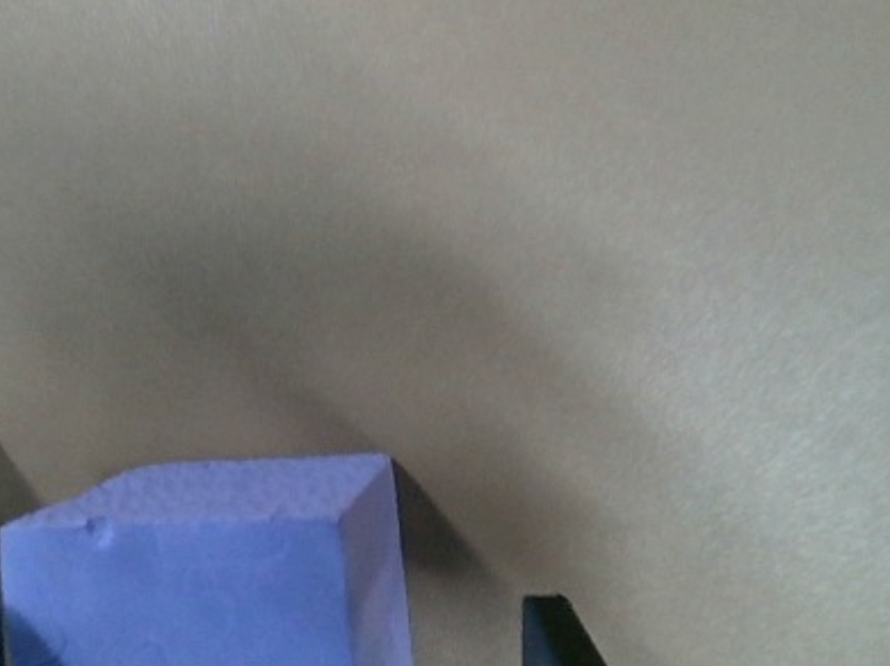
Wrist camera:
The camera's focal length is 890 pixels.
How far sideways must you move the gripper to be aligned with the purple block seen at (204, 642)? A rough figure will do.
7 millimeters left
